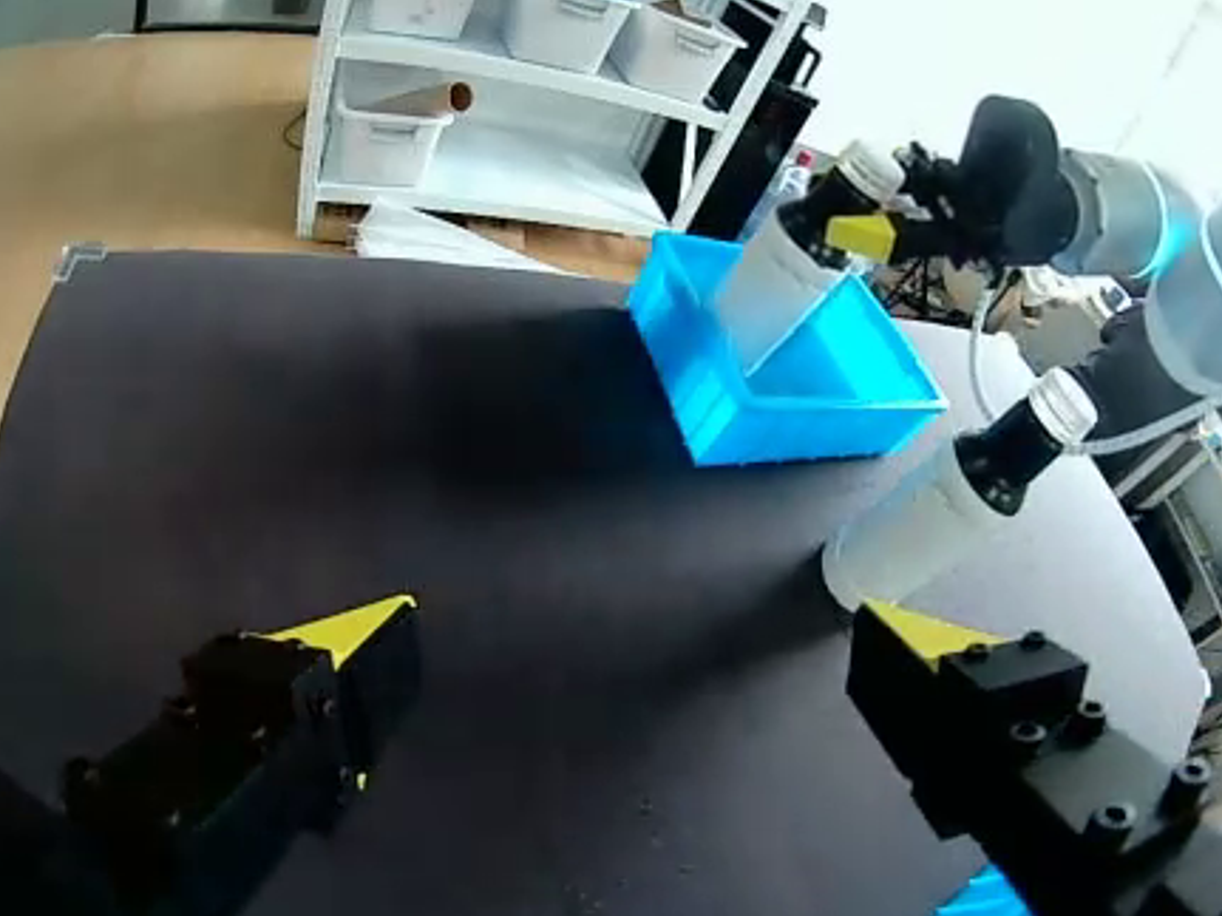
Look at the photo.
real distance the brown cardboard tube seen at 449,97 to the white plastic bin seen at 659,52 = 54 cm
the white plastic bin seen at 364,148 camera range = 133 cm
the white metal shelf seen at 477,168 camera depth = 164 cm
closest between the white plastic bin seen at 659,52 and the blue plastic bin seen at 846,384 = the blue plastic bin
